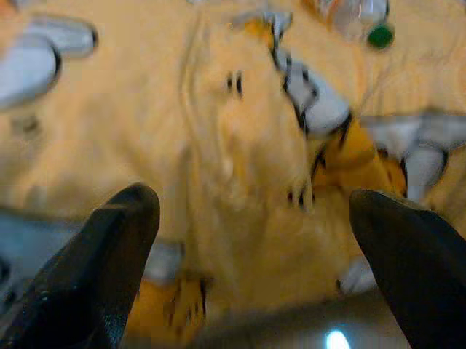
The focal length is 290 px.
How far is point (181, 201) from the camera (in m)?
0.29
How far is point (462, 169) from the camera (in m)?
0.38
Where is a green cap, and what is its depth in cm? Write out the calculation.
Pixel: (381, 36)
Edges: (371, 29), (391, 43)
Span in pixels = √((391 − 371)² + (43 − 29)²) = 24 px
Real span ≈ 3.2 cm
Depth = focal length × real span ÷ span in pixels = 290 × 3.2 ÷ 24 = 38.7 cm
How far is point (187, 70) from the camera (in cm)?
31.1
